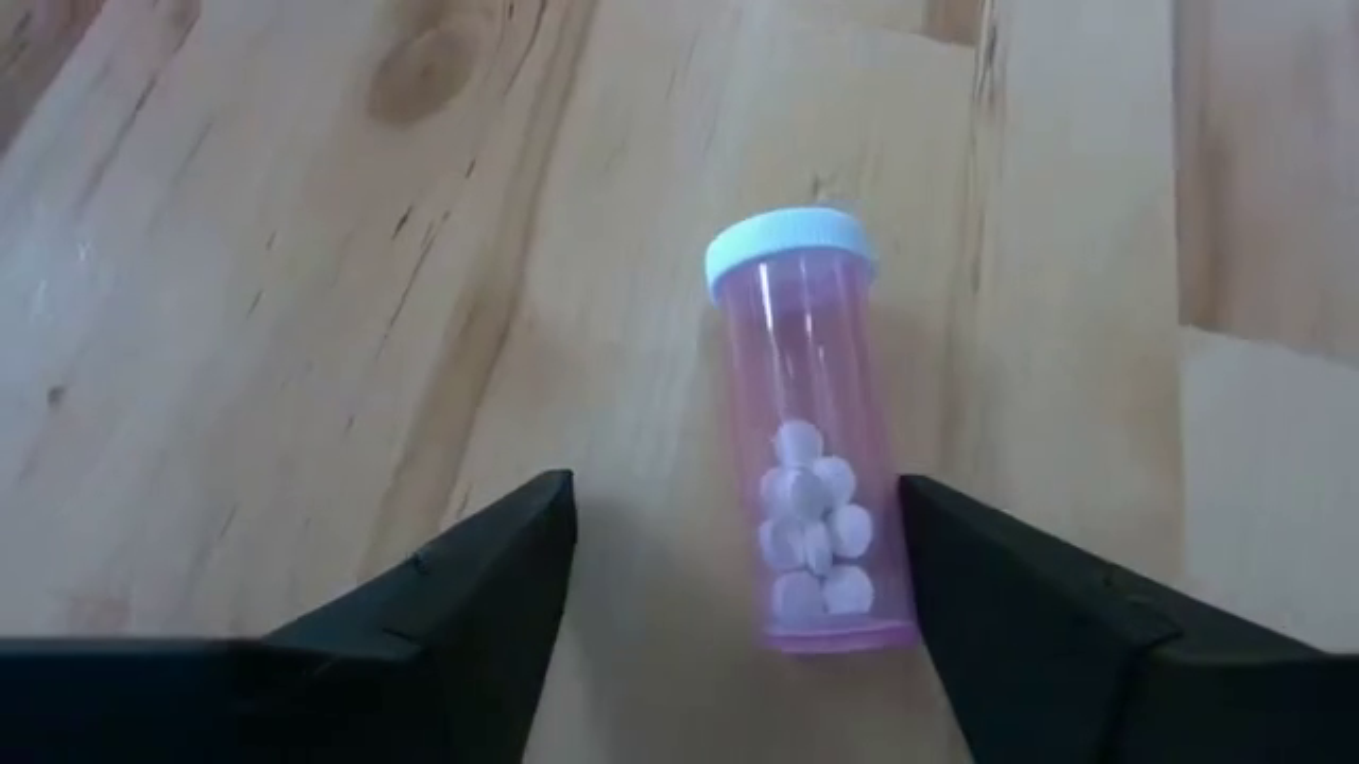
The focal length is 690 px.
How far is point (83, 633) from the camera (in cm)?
10.3
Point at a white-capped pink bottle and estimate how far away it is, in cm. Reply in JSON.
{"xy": [790, 257], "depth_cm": 10.2}
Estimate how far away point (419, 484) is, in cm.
11.3
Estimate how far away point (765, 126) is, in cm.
13.8
